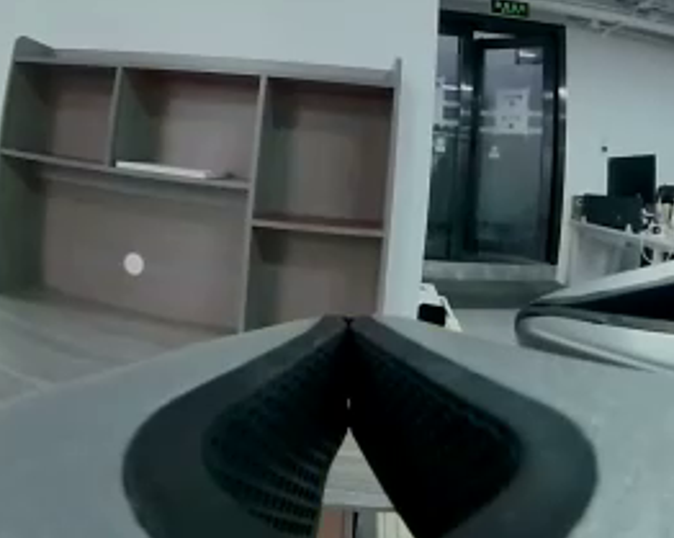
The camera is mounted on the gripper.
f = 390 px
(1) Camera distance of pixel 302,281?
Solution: Looking through the camera, pixel 302,281 is about 87.7 cm away.
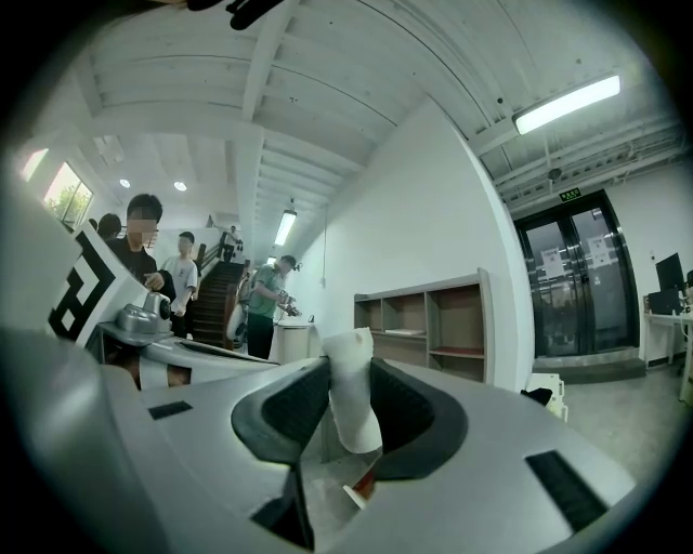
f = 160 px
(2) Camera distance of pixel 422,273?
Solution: Looking through the camera, pixel 422,273 is about 90.2 cm away.
